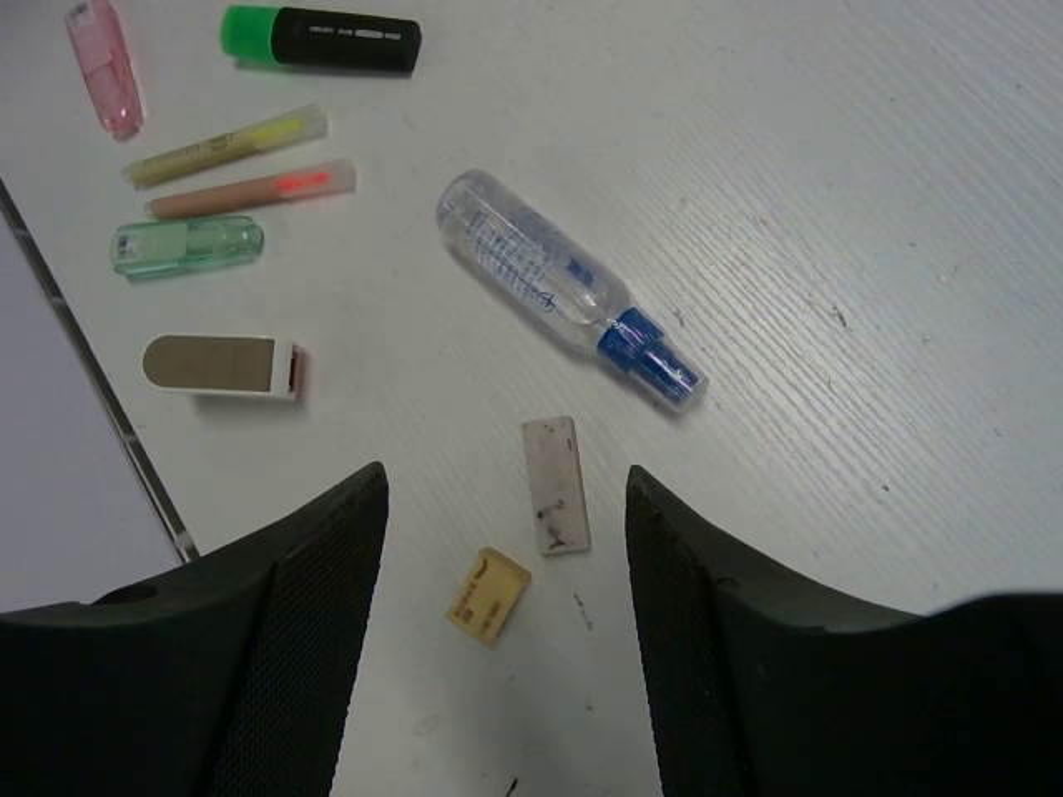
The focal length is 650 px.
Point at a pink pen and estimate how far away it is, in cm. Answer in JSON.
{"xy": [93, 29], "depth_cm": 35.6}
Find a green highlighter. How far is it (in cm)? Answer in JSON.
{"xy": [150, 249], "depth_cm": 32.8}
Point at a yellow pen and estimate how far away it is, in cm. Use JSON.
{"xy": [308, 123], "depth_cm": 32.0}
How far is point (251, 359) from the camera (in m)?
0.284
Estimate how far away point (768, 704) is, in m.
0.059
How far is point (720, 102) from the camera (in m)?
0.273
